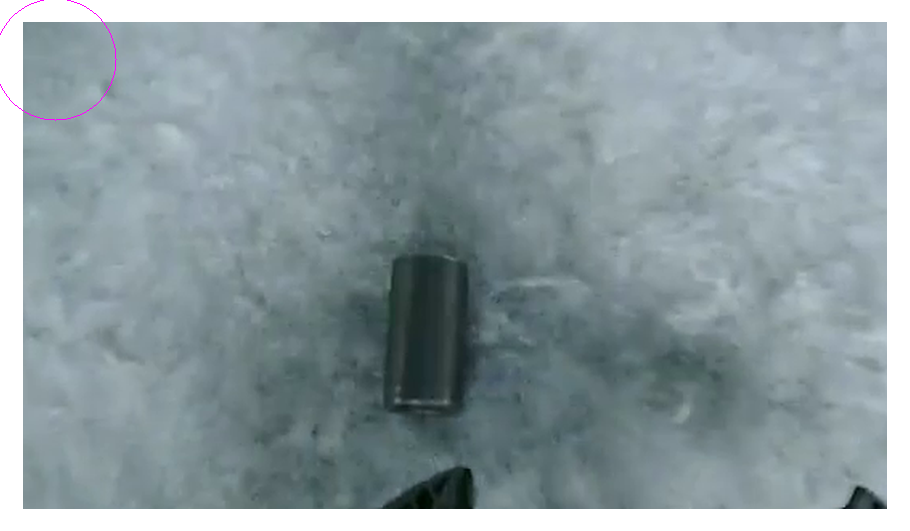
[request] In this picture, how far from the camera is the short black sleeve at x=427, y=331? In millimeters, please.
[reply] about 156 mm
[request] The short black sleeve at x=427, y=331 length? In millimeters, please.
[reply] about 35 mm
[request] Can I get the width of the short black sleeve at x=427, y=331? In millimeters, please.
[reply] about 18 mm
